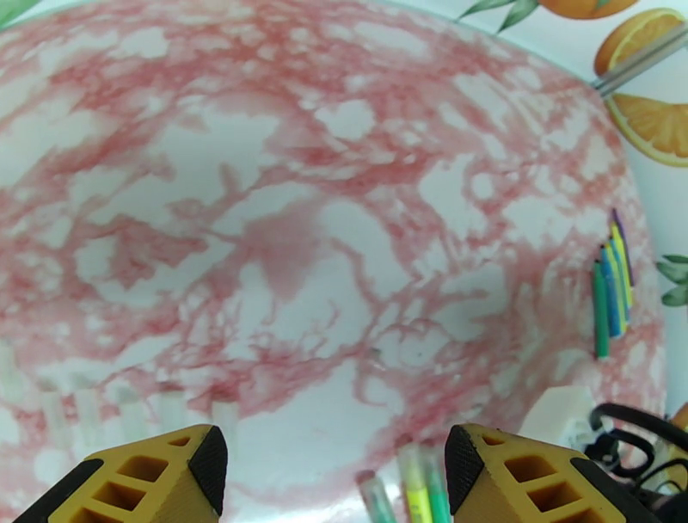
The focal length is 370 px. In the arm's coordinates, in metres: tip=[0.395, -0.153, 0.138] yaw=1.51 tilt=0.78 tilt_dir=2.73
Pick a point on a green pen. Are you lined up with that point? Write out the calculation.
Green pen: pixel (431, 460)
Spot straight below the gripper: (268, 395)
Offset right in the picture ≈ 0.120 m
Offset up in the picture ≈ -0.057 m
Picture right, in the arm's axes = (cos(yaw), sin(yaw)) = (cos(1.51), sin(1.51)) = (0.061, 0.998)
Picture up, in the arm's axes = (-sin(yaw), cos(yaw)) = (-0.998, 0.061)
Move = offset right × picture right + offset up × picture up = 0.120 × (0.061, 0.998) + (-0.057) × (-0.998, 0.061) = (0.064, 0.116) m
New position = tip + move = (0.395, -0.153) + (0.064, 0.116) = (0.459, -0.037) m
Distance to move = √(0.064² + 0.116²) = 0.132 m
Lined up (within 0.02 m)? 0.132 ≥ 0.02, so no
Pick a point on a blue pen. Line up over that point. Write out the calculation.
Blue pen: pixel (612, 304)
Spot straight below the gripper: (268, 395)
Offset right in the picture ≈ 0.406 m
Offset up in the picture ≈ 0.067 m
Picture right, in the arm's axes = (cos(yaw), sin(yaw)) = (cos(1.51), sin(1.51)) = (0.061, 0.998)
Picture up, in the arm's axes = (-sin(yaw), cos(yaw)) = (-0.998, 0.061)
Move = offset right × picture right + offset up × picture up = 0.406 × (0.061, 0.998) + 0.067 × (-0.998, 0.061) = (-0.042, 0.409) m
New position = tip + move = (0.395, -0.153) + (-0.042, 0.409) = (0.353, 0.256) m
Distance to move = √((-0.042)² + 0.409²) = 0.411 m
Lined up before moving (within 0.02 m)? 0.411 ≥ 0.02, so no
